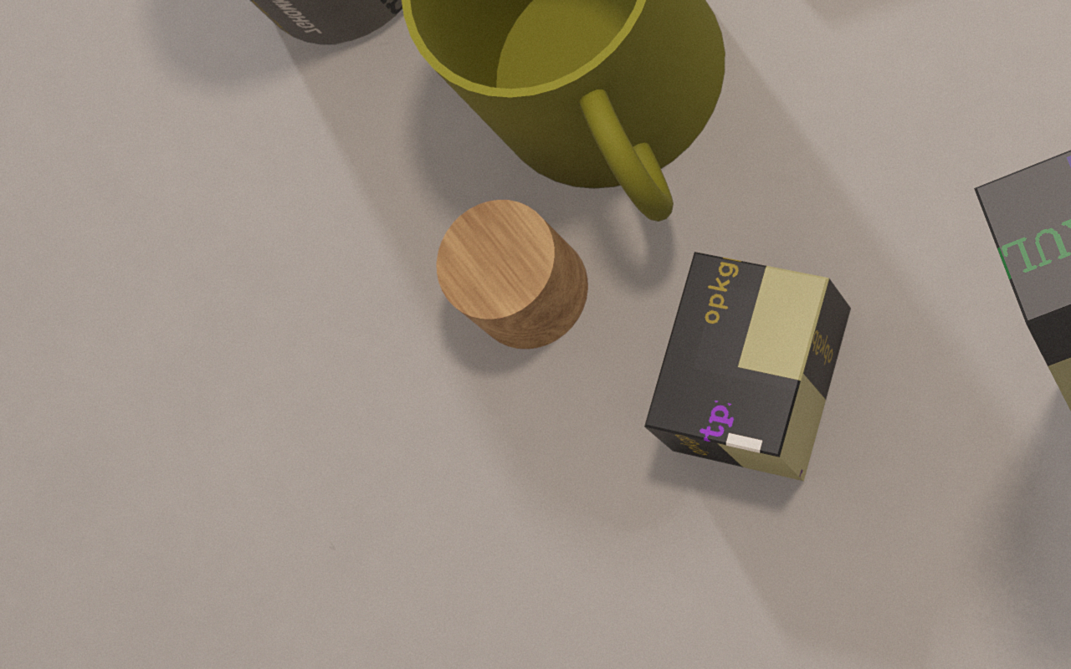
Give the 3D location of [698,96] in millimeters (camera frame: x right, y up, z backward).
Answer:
(57, 84, -884)

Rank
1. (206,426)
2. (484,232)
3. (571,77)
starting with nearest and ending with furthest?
(571,77), (484,232), (206,426)

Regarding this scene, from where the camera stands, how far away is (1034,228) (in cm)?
65.4

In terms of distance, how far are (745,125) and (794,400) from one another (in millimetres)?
122

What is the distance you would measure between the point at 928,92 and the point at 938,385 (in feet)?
0.350

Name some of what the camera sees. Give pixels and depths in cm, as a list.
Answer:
- cylinder (512, 274): 86.6 cm
- box (749, 365): 83.0 cm

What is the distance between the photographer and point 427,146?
935 mm

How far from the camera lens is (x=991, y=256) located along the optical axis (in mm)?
853

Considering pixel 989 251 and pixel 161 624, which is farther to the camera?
pixel 161 624

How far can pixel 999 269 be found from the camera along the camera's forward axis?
85.0cm

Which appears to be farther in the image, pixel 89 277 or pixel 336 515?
pixel 89 277

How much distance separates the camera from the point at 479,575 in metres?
0.881

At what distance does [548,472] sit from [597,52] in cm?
15.7

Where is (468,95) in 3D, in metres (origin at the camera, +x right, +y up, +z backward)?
(-0.023, 0.080, -0.840)

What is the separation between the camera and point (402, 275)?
0.923 metres

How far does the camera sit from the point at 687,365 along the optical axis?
2.748ft

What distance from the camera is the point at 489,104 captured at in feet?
2.748
